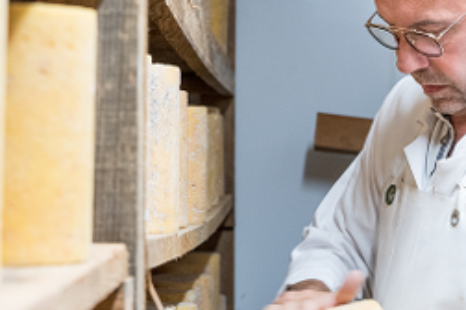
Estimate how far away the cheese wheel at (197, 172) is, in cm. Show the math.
Edges: (198, 106), (199, 223)
Actual span ≈ 25.8 cm
Span in pixels = √((199 − 198)² + (223 − 106)²) = 117 px
Focal length ≈ 750 px
Depth = focal length × actual span / span in pixels = 750 × 25.8 / 117 = 165.4 cm
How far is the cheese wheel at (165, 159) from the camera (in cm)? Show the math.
Edges: (163, 64), (162, 234)
Actual span ≈ 27.1 cm
Span in pixels = √((163 − 162)² + (234 − 64)²) = 170 px
Depth = focal length × actual span / span in pixels = 750 × 27.1 / 170 = 119.6 cm
